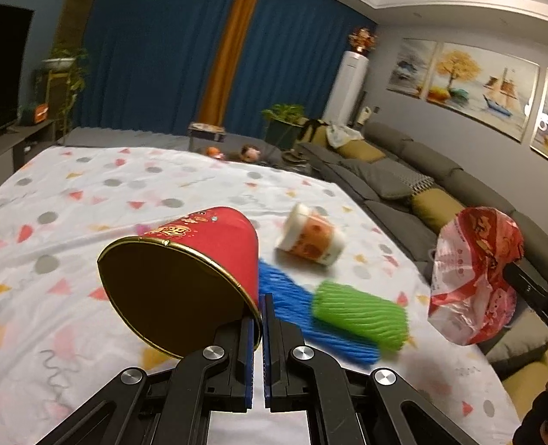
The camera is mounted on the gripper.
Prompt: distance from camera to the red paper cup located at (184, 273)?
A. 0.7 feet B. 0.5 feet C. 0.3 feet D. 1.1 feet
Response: B. 0.5 feet

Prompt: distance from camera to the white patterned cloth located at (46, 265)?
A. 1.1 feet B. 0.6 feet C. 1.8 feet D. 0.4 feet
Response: B. 0.6 feet

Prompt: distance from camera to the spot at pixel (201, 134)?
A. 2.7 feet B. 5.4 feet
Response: B. 5.4 feet

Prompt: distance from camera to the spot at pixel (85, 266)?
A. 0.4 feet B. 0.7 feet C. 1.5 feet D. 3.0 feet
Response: B. 0.7 feet

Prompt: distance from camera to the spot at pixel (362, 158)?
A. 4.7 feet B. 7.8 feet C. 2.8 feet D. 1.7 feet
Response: B. 7.8 feet

